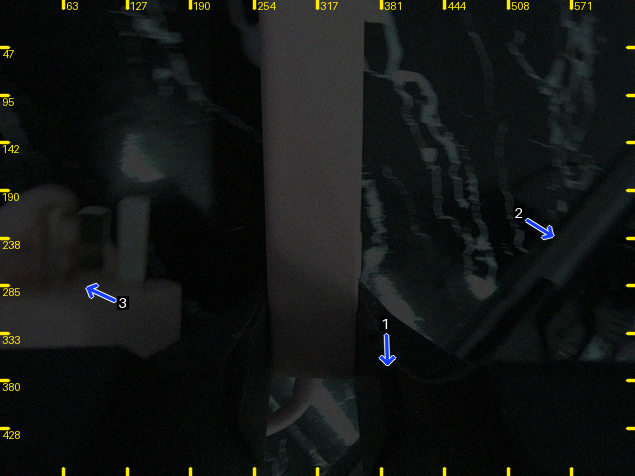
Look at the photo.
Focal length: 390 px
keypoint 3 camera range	4.6 in
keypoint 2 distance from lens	10.8 in
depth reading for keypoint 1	3.1 in
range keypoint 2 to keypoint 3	11.2 in
